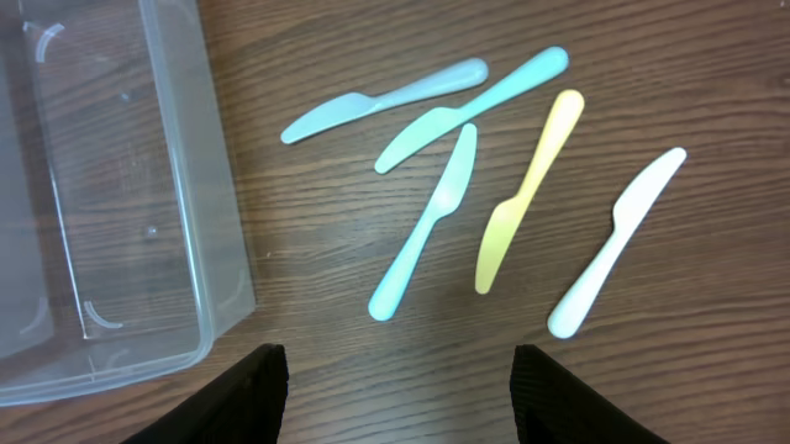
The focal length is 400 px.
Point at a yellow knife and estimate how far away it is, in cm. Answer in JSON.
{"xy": [569, 104], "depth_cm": 31.0}
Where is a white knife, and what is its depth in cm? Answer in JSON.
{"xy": [640, 195], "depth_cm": 30.7}
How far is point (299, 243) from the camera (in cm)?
33.4
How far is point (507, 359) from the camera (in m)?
0.320
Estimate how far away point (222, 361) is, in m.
0.340
